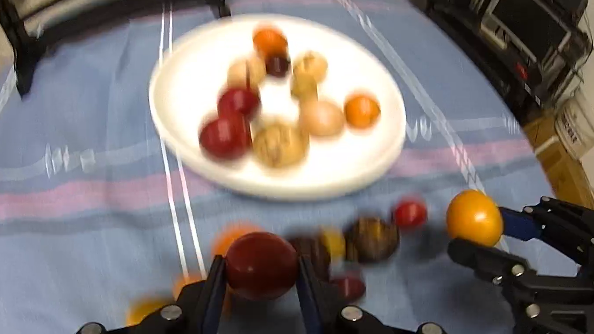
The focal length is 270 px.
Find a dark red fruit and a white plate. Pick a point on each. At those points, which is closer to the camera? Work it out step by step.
Dark red fruit: pixel (261, 266), depth ≈ 10.5 cm
White plate: pixel (386, 90), depth ≈ 25.9 cm
Comparison: 10.5 < 25.9
Closer: dark red fruit
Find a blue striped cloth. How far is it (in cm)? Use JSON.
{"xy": [54, 248], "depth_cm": 18.3}
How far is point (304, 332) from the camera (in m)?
0.174
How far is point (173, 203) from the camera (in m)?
0.213
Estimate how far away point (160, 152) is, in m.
0.231
